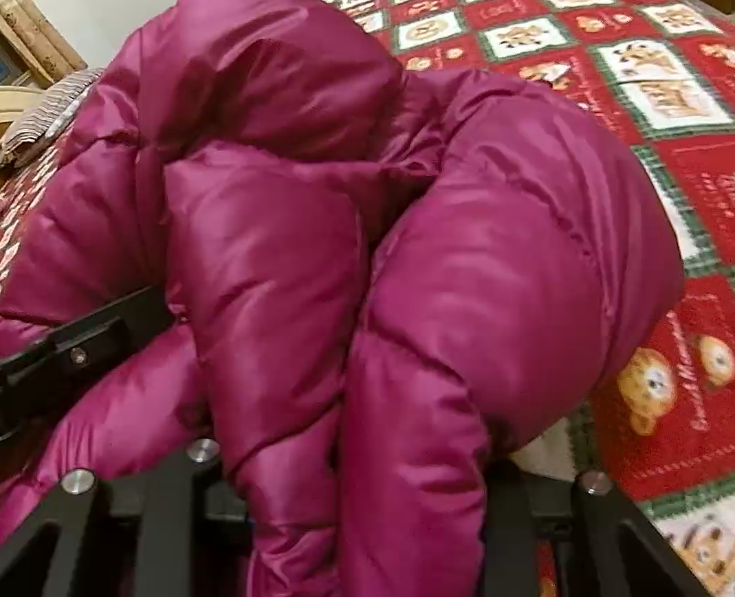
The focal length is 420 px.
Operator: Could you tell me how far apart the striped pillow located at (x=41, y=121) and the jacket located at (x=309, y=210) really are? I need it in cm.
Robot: It comes to 158.7 centimetres.
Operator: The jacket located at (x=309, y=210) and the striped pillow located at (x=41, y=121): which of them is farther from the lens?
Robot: The striped pillow is further away.
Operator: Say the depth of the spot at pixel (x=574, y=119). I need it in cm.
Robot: Close to 9.9 centimetres.
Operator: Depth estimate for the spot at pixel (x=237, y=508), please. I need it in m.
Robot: I'd estimate 0.079 metres.
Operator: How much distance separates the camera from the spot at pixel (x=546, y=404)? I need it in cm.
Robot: 8.3 centimetres from the camera.
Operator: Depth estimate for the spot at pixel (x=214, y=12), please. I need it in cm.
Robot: I'd estimate 11.1 centimetres.
